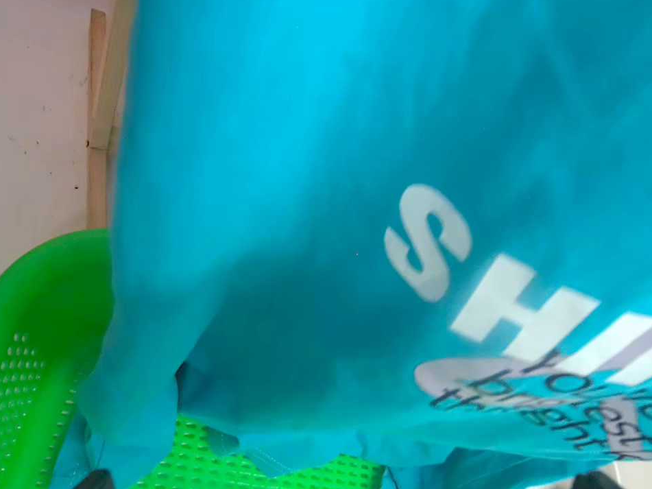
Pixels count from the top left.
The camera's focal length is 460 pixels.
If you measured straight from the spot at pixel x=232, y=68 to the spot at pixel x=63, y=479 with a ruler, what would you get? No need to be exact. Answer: 31 centimetres.
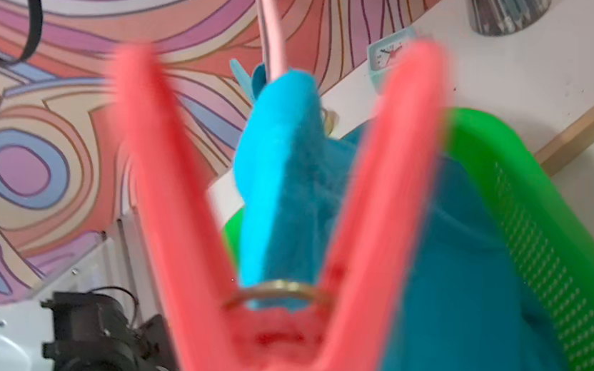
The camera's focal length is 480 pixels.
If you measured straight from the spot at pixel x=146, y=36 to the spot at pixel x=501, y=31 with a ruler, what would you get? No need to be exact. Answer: 41 centimetres.
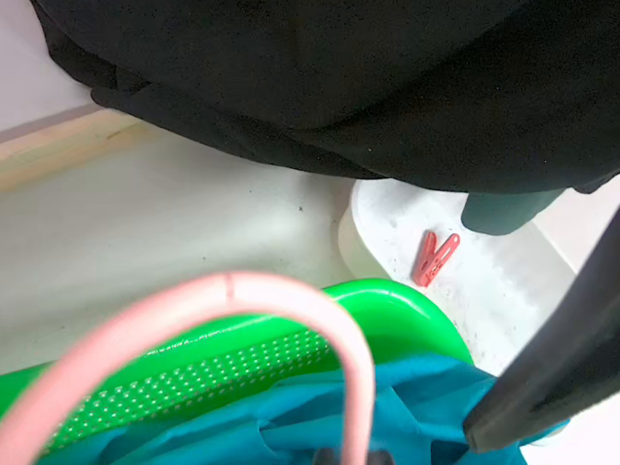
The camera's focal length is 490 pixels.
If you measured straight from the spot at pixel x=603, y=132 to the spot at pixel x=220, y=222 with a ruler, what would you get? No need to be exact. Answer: 28 centimetres.
